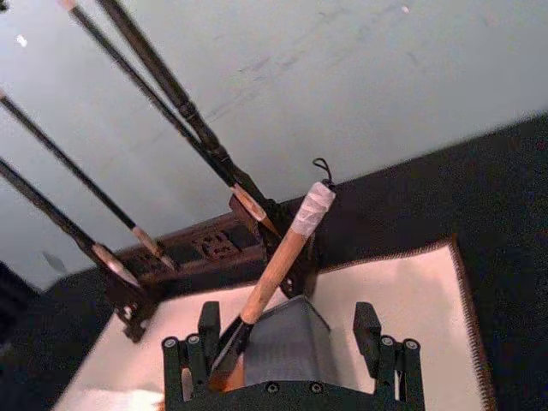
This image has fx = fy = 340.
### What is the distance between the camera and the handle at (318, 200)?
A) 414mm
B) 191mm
B

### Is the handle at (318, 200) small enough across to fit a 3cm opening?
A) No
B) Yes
B

